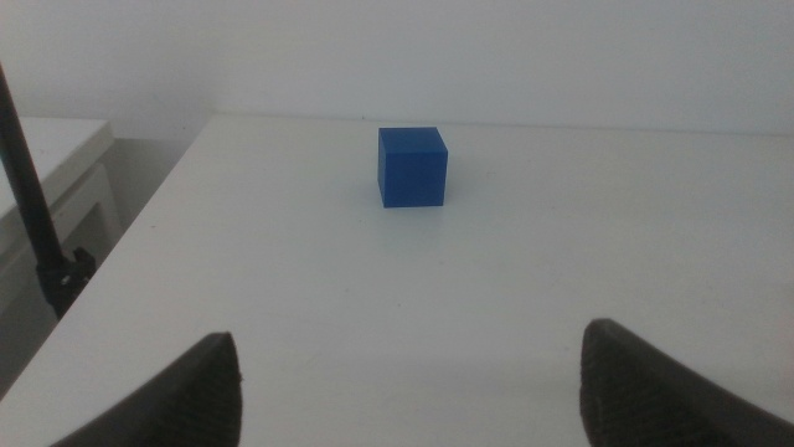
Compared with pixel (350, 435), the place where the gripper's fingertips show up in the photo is higher.
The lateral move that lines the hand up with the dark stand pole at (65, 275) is 27.8 cm left.
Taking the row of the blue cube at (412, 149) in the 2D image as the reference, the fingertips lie below it.
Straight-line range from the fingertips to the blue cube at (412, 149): 33.8 cm.
